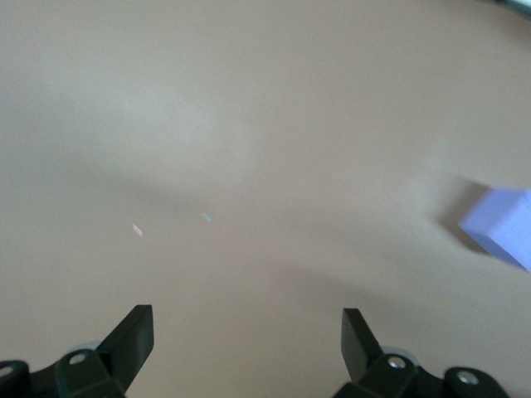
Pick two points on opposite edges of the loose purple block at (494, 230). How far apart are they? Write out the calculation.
Actual size ≈ 7.8 cm
Edges: (494, 188), (494, 256)
Size in pixels = 256 - 188 = 68 px
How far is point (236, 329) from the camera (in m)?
0.41
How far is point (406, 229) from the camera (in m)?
0.39
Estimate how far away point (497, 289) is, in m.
0.39
